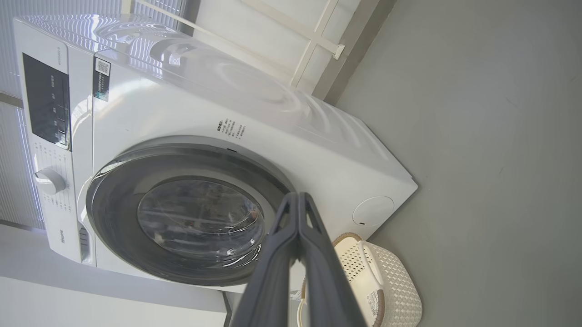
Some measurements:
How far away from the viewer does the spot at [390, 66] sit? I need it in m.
Maybe 0.816 meters.
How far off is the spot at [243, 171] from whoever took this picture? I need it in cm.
About 38.6 centimeters from the camera.
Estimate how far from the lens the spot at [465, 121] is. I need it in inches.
It's 18.7 inches away.
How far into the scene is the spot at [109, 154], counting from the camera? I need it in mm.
396 millimeters, roughly.
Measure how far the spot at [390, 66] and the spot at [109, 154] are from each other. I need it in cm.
It's about 88.4 centimeters.
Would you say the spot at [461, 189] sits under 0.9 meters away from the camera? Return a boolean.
true
